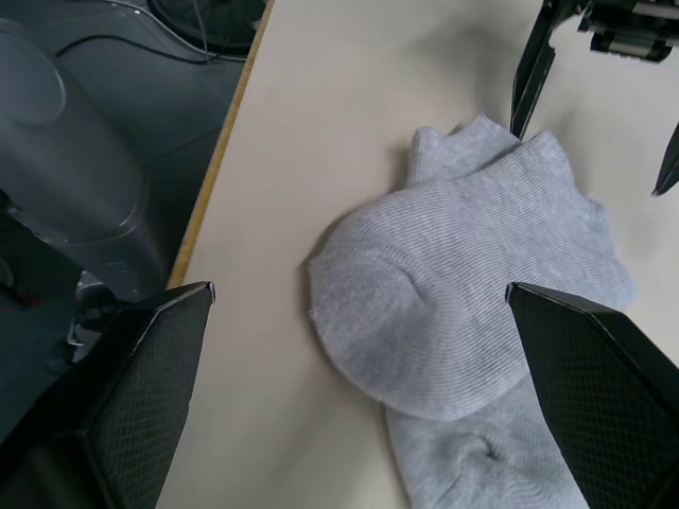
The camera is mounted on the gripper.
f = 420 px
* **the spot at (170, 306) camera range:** 3 inches
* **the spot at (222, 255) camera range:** 5 inches
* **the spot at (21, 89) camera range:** 9 inches
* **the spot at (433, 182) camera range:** 7 inches
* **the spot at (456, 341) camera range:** 5 inches
